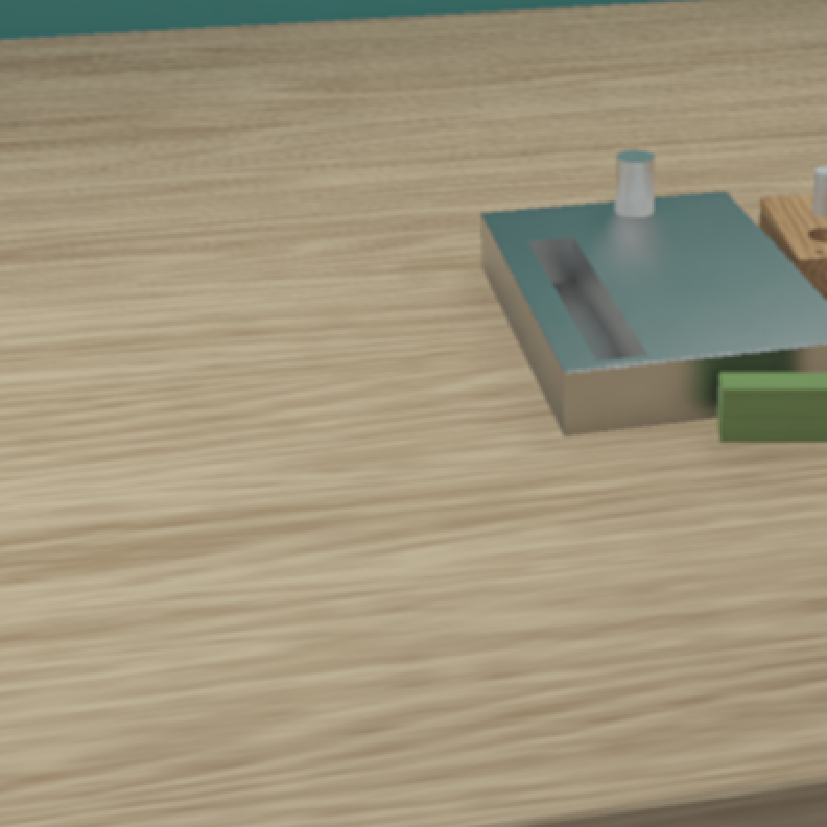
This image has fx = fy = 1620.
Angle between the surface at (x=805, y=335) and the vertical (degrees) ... 88
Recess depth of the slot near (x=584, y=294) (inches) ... 1.1
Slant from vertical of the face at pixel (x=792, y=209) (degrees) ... 90
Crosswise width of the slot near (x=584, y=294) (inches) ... 1.0
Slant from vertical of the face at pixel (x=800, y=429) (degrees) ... 0
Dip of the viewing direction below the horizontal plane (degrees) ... 29
